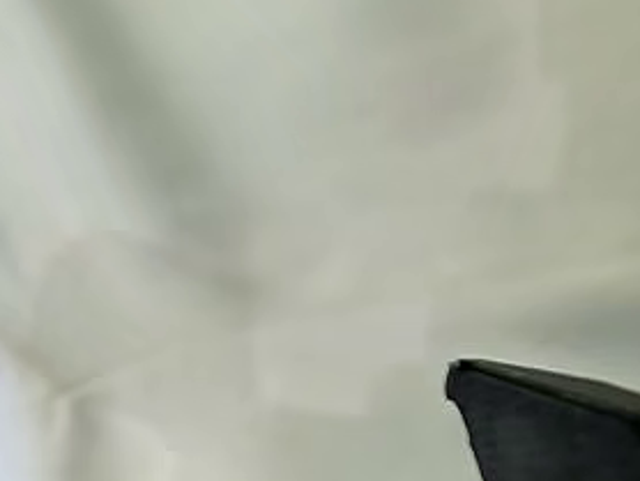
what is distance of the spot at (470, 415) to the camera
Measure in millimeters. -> roughly 100 mm
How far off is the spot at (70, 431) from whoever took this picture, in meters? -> roughly 0.159 m
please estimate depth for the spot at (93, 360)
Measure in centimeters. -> roughly 15.9 cm
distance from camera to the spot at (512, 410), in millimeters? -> roughly 91 mm
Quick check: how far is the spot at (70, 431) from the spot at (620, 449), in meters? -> roughly 0.126 m
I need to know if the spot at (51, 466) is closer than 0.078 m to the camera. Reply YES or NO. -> NO
